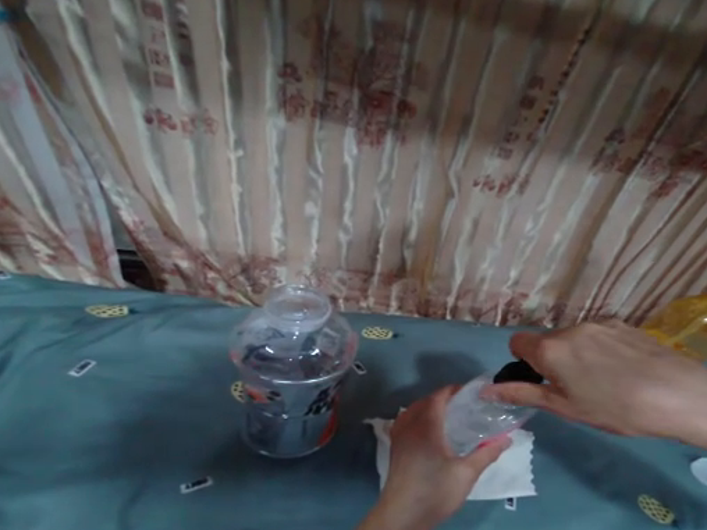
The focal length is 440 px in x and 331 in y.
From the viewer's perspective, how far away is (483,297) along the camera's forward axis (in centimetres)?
98.3

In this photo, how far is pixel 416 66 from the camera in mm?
783

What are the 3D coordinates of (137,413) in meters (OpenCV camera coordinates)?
(-0.204, 0.187, 0.430)

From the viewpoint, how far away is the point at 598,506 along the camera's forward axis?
361 mm

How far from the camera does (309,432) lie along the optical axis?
35.8 centimetres

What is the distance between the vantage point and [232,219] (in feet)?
3.161

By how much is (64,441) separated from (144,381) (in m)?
0.092

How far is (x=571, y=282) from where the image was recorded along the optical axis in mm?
953

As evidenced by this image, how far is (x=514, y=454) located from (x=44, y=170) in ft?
3.246

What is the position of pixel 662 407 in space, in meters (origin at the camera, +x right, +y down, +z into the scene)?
(0.142, 0.085, 0.175)

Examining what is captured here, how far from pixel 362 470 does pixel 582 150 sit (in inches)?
32.23

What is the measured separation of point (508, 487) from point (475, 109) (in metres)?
0.763

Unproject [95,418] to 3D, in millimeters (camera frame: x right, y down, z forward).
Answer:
(-234, 187, 420)

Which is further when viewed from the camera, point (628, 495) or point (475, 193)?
point (475, 193)

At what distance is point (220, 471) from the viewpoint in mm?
376

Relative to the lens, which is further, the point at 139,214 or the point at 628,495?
the point at 139,214

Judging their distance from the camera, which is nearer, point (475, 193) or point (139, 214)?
point (475, 193)

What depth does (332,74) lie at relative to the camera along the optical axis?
2.571ft

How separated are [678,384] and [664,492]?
353 mm

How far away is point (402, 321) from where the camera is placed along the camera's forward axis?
1.947ft

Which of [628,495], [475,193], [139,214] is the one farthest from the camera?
[139,214]

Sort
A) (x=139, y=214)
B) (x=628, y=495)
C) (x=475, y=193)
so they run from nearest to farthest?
(x=628, y=495) → (x=475, y=193) → (x=139, y=214)

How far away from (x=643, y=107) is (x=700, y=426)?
0.833 m
